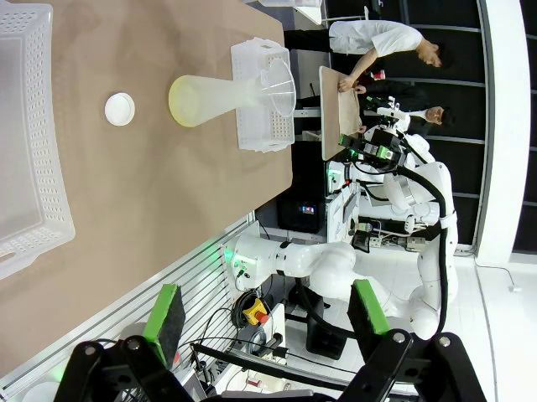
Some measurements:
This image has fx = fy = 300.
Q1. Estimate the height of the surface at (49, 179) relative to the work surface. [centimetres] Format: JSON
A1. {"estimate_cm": 5.5}

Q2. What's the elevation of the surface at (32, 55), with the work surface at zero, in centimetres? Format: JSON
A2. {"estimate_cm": 3.7}

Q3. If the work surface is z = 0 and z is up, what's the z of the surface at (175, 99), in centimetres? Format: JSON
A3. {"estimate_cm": 1.6}

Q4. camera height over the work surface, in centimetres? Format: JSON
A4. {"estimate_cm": 42.0}

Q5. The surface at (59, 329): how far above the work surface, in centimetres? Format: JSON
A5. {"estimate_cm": 0.0}

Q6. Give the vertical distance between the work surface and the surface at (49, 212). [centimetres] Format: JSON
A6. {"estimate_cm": 2.9}

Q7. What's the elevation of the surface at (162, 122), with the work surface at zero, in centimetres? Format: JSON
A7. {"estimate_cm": 0.0}

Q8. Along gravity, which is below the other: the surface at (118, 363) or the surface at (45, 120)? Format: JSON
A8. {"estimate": "surface at (45, 120)"}

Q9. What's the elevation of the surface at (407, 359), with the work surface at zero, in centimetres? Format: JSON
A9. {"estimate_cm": 42.8}

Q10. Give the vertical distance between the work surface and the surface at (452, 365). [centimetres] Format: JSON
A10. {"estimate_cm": 44.5}

